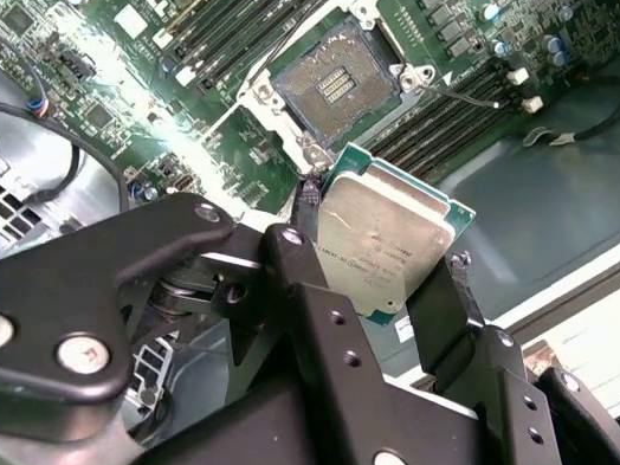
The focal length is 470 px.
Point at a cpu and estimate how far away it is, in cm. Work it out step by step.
Location: (385, 233)
Endpoints: (319, 207), (431, 270)
Size in pixels = sqrt((431 - 319)^2 + (270 - 207)^2) = 129 px
Actual size ≈ 4.2 cm
Depth = focal length * actual size / size in pixels = 470 * 4.2 / 129 = 15.3 cm
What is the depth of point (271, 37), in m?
0.260
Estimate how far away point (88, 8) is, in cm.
24.6
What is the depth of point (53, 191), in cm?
30.2
